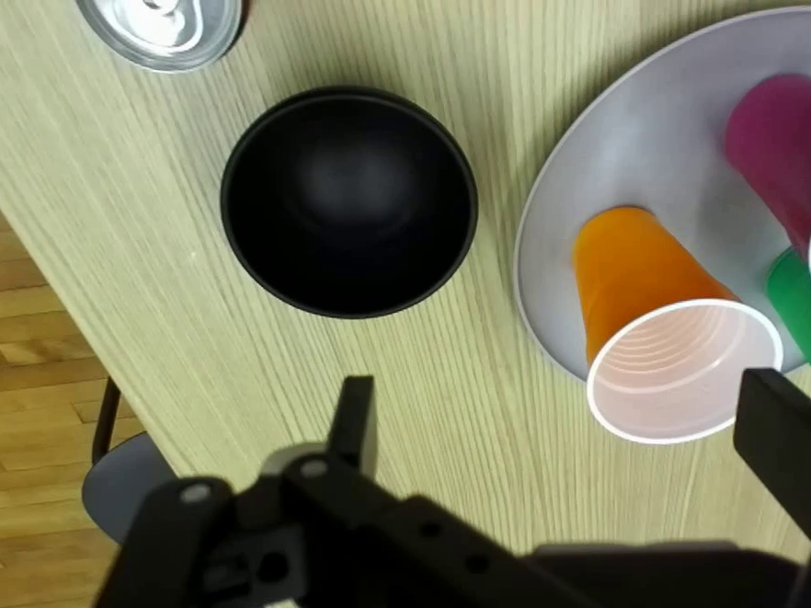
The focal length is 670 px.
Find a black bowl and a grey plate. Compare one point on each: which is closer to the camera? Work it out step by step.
Black bowl: at (348, 202), depth ≈ 36.8 cm
Grey plate: at (563, 248), depth ≈ 41.1 cm
Comparison: 36.8 < 41.1
Closer to the camera: black bowl
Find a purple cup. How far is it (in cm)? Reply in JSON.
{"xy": [802, 156], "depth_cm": 29.8}
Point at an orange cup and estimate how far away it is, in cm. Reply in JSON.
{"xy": [645, 277], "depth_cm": 32.4}
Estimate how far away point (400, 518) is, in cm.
9.4
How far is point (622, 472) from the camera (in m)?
0.557
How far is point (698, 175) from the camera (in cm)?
39.0
